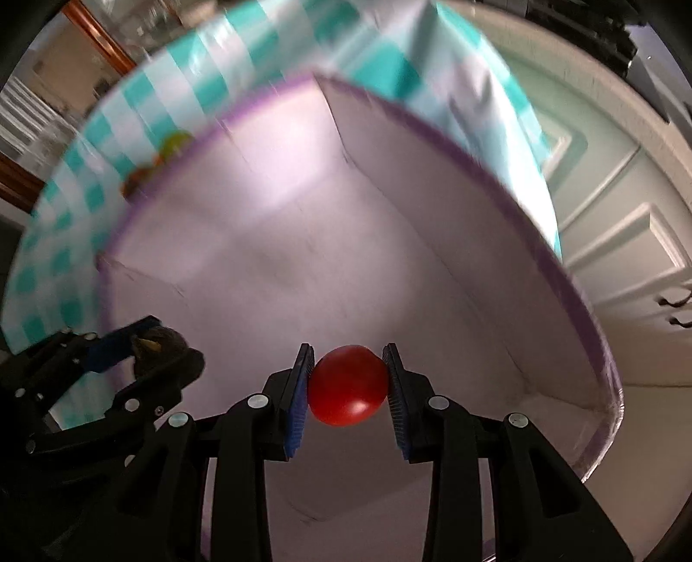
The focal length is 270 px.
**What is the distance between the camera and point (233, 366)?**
22.9 centimetres.

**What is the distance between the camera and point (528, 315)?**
13.1 centimetres.

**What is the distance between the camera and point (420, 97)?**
17.3 centimetres.

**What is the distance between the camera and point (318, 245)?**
24.1 centimetres.

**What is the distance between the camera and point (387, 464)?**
18.3 centimetres.

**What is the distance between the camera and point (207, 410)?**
19.5 centimetres.

